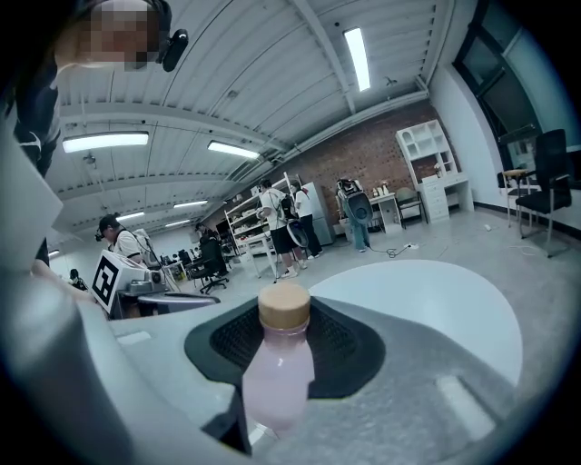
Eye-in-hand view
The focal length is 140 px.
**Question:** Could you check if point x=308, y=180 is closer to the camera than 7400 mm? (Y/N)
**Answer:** Y

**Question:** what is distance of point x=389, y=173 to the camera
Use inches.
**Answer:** 99.8 in

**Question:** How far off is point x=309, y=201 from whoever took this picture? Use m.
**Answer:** 2.609 m

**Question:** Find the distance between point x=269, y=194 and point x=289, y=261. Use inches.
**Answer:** 41.4 in

